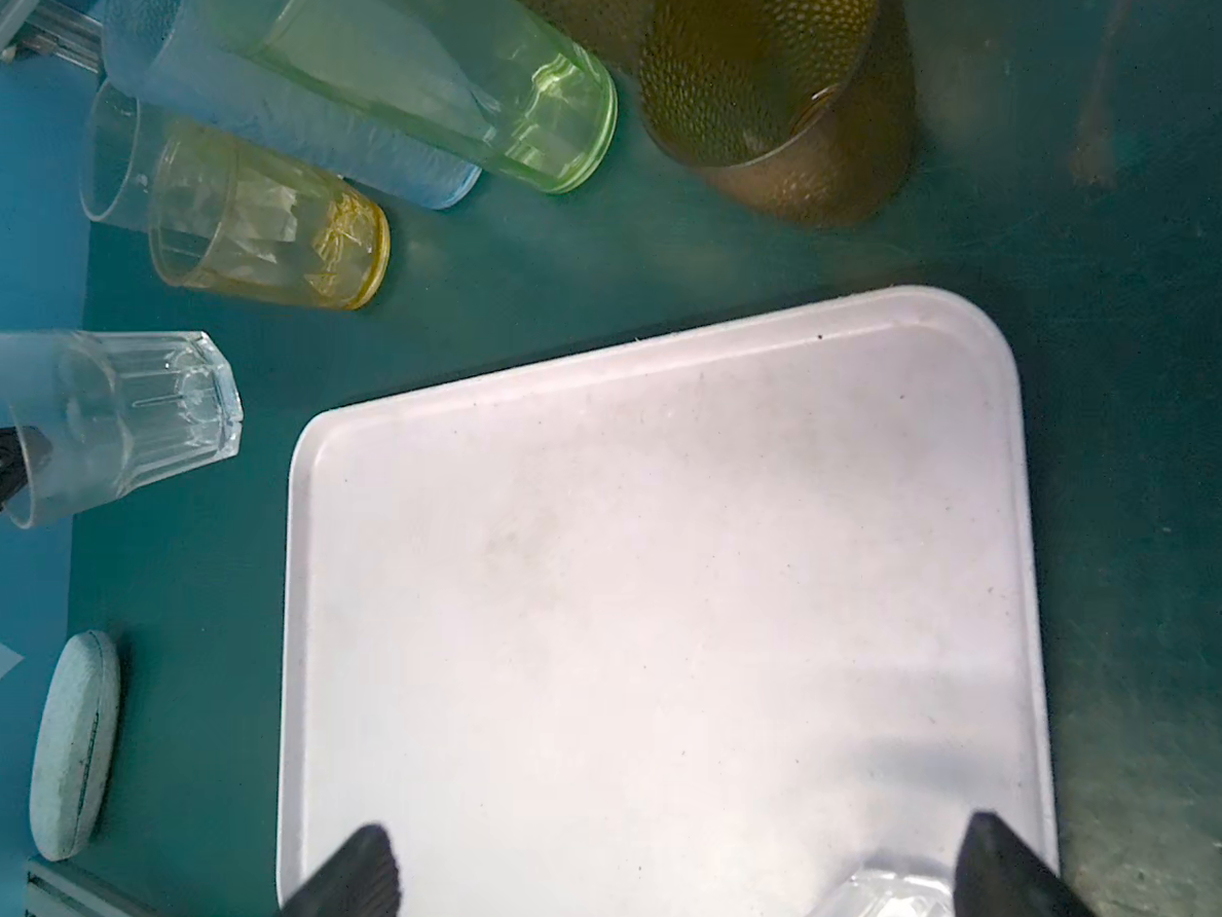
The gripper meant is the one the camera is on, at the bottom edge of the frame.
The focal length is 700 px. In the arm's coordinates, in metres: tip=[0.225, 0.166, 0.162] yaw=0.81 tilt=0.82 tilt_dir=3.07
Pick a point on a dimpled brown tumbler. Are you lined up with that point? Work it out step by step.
Dimpled brown tumbler: at (774, 72)
Where the gripper would land if lowered vertically: (920, 687)
Error right in the picture ≈ -0.032 m
Error up in the picture ≈ 0.189 m
Picture right, in the arm's axes = (cos(yaw), sin(yaw)) = (cos(0.81), sin(0.81)) = (0.689, 0.724)
Picture up, in the arm's axes = (-sin(yaw), cos(yaw)) = (-0.724, 0.689)
Move = error right * picture right + error up * picture up = -0.032 * (0.689, 0.724) + 0.189 * (-0.724, 0.689) = (-0.159, 0.107) m
Goal = tip + move = (0.225, 0.166) + (-0.159, 0.107) = (0.066, 0.273) m
Distance to move = sqrt((-0.159)^2 + 0.107^2) = 0.192 m
Lined up (within 0.02 m)? 0.192 >= 0.02, so no
